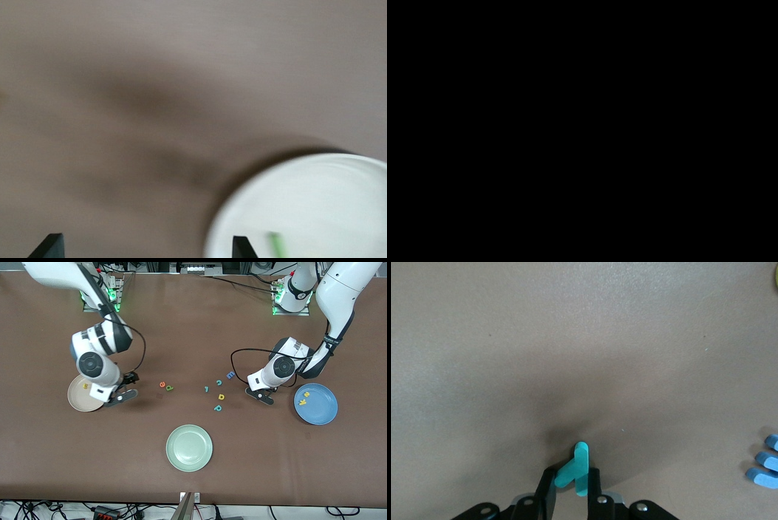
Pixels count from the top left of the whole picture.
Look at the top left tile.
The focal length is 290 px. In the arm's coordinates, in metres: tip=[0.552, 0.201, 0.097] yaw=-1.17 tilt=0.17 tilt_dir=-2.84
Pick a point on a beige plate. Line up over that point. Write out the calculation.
Beige plate: at (345, 188)
Going straight down, the gripper lands at: (158, 171)
Error right in the picture ≈ 0.171 m
Error up in the picture ≈ -0.017 m
Picture right, in the arm's axes = (cos(yaw), sin(yaw)) = (cos(-1.17), sin(-1.17)) = (0.390, -0.921)
Picture up, in the arm's axes = (-sin(yaw), cos(yaw)) = (0.921, 0.390)
Move = error right · picture right + error up · picture up = 0.171 · (0.390, -0.921) + (-0.017) · (0.921, 0.390) = (0.051, -0.164) m
New position = tip + move = (0.552, 0.201) + (0.051, -0.164) = (0.603, 0.037) m
Length of the move = √(0.051² + (-0.164)²) = 0.172 m
Already lined up (within 0.02 m)? 0.172 ≥ 0.02, so no
